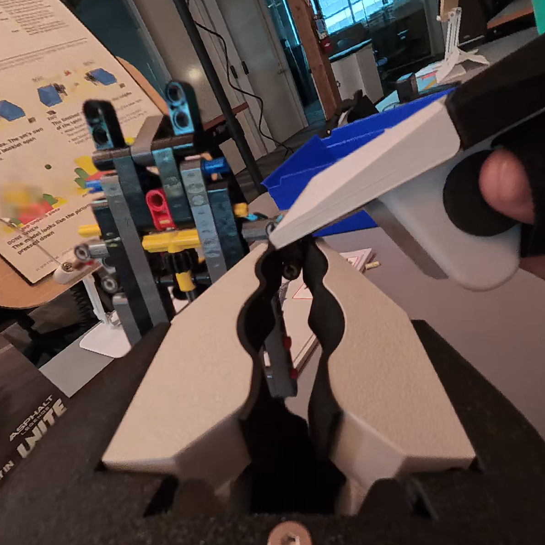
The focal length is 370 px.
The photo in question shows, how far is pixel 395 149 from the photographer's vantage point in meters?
0.104

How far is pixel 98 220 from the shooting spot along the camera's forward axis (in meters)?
0.142

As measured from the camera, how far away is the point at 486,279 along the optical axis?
0.113 meters

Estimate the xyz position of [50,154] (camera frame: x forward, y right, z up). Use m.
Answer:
(0.465, -0.259, 0.137)

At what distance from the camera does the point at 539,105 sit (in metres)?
0.092

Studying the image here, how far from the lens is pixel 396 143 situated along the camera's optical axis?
0.104m

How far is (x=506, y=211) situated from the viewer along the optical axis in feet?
0.342

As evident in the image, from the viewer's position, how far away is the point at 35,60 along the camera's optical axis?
19.49 inches

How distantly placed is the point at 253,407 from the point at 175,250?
3.33 inches

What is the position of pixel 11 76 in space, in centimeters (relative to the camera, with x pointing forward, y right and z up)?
(47.4, -30.6, 23.0)

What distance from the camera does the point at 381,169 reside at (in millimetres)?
107

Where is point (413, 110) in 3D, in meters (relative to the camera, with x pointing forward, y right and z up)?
(0.571, 0.224, 0.250)

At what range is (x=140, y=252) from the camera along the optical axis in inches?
5.69
